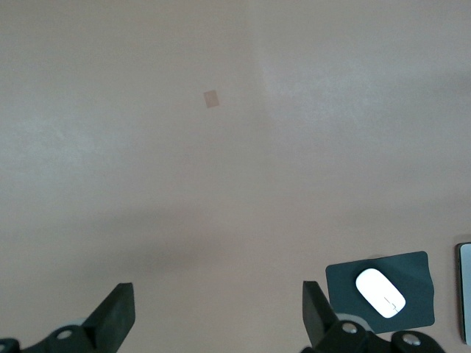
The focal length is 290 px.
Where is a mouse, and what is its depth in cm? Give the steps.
Pixel: (375, 287)
Edges: (361, 273), (398, 312)
Size in the image = sqrt((398 - 361)**2 + (312 - 273)**2) = 54 px
Actual size ~ 10.6 cm
Distance = focal length * actual size / size in the image = 290 * 10.6 / 54 = 56.9 cm
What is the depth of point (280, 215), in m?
0.556
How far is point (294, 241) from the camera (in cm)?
56.1
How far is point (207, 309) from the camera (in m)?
0.576
